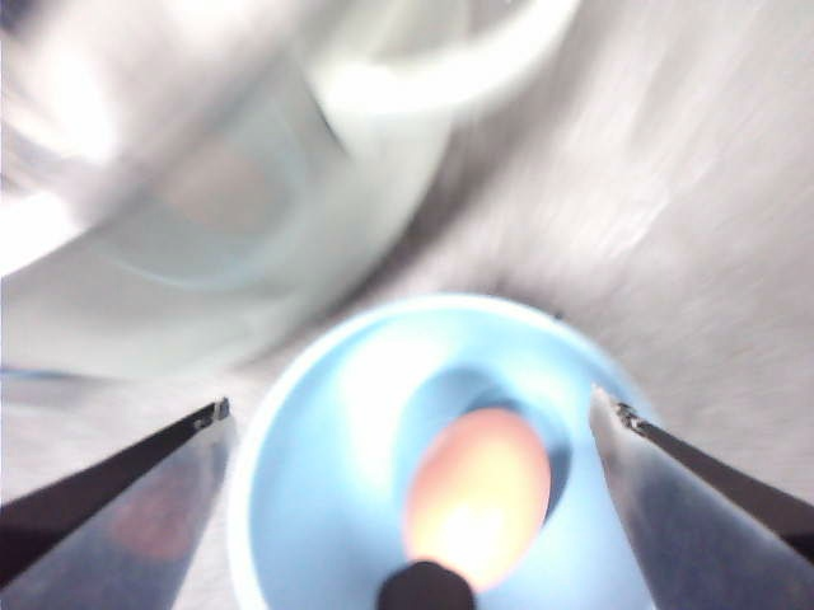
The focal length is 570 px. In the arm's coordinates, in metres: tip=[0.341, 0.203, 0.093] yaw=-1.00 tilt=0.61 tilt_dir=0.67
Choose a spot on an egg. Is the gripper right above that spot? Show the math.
Egg: at (476, 507)
Going straight down, the gripper lands at: (428, 421)
Gap right in the image ≈ 0.015 m
Gap up in the image ≈ -0.025 m
Image right, in the arm's axes = (cos(yaw), sin(yaw)) = (cos(-1.00), sin(-1.00)) = (0.540, -0.841)
Image up, in the arm's axes = (-sin(yaw), cos(yaw)) = (0.841, 0.540)
Move = gap right · image right + gap up · image up = 0.015 · (0.540, -0.841) + (-0.025) · (0.841, 0.540) = (-0.013, -0.026) m
New position = tip + move = (0.341, 0.203) + (-0.013, -0.026) = (0.328, 0.177) m
Distance to move = √((-0.013)² + (-0.026)²) = 0.029 m
Lined up (within 0.02 m)? 0.029 ≥ 0.02, so no
